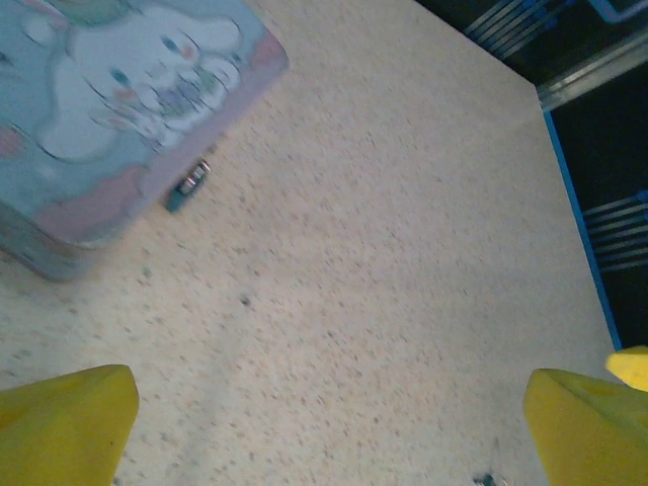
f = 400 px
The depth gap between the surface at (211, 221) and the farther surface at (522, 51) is 0.432 meters.
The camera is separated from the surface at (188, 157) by 0.184 meters.
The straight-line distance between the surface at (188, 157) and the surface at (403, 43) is 0.408 meters.
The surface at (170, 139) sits 0.178 meters from the camera.
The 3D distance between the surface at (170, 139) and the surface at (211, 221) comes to 0.090 meters.
